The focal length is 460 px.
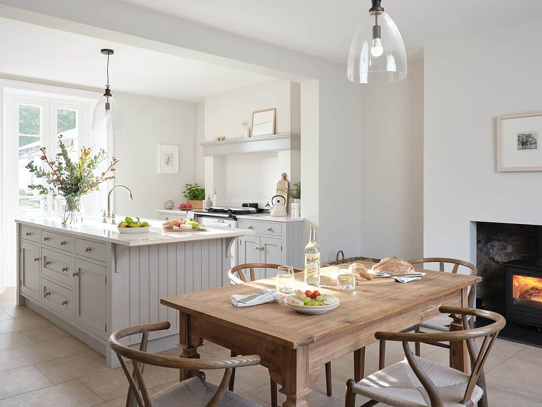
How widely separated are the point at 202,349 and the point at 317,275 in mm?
1608

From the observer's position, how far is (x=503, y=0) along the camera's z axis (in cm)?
329

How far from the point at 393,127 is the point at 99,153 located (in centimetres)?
303

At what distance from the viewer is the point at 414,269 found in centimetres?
265

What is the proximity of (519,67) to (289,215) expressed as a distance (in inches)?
109

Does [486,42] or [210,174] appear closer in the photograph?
[486,42]

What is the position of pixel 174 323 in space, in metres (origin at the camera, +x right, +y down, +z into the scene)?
(-0.74, 0.92, 3.54)

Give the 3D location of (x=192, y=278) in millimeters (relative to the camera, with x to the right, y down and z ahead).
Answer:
(-617, 588, 3615)

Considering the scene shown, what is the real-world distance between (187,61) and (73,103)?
2195 mm

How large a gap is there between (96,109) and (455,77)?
10.9ft

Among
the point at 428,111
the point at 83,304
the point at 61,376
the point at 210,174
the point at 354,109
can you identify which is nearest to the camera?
the point at 61,376

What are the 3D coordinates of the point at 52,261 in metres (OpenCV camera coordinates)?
(-1.92, 0.51, 4.08)

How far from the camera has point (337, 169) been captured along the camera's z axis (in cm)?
503

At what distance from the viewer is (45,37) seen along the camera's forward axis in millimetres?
4129

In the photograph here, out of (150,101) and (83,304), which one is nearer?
(83,304)

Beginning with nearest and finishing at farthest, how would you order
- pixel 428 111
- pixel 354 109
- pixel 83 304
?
1. pixel 83 304
2. pixel 428 111
3. pixel 354 109

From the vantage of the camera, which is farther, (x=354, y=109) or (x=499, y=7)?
(x=354, y=109)

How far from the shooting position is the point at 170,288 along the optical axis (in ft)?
11.4

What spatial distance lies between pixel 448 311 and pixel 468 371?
0.56 meters

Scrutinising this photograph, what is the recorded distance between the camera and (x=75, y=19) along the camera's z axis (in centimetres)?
313

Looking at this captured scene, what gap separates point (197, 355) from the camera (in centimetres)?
197

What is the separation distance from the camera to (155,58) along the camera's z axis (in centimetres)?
478

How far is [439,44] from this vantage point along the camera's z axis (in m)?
4.18
